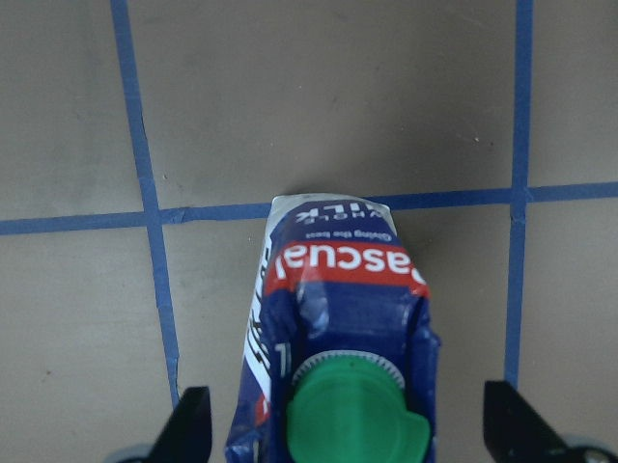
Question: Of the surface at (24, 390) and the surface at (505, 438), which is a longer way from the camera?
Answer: surface at (24, 390)

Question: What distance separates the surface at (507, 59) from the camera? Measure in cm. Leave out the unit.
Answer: 27.0

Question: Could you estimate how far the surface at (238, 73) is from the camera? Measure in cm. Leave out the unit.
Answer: 27.5

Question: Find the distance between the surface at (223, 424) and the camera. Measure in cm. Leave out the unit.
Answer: 33.3

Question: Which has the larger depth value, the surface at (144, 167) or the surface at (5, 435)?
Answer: surface at (5, 435)

